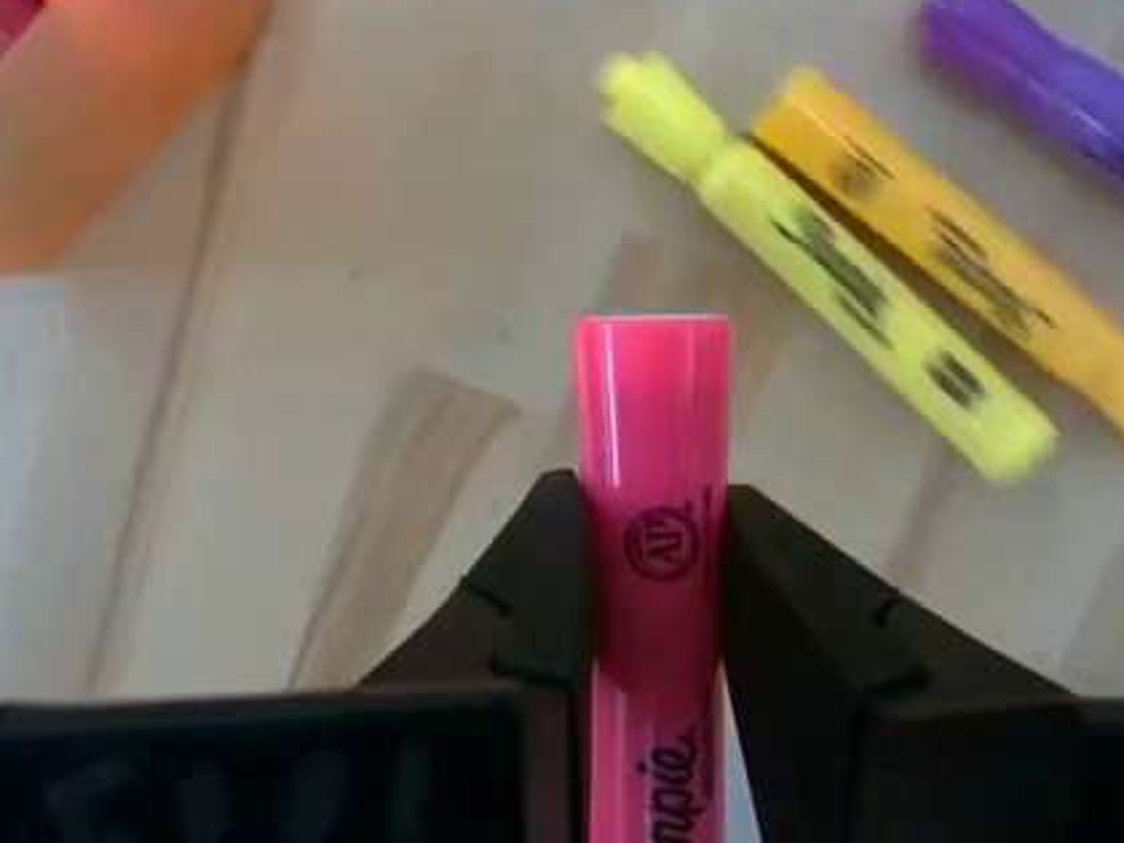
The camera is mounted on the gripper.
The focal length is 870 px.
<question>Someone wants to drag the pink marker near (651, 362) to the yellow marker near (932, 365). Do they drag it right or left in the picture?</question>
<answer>right</answer>
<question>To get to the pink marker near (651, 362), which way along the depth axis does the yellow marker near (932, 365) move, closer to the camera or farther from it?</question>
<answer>closer</answer>
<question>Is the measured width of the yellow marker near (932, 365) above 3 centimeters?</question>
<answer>No</answer>
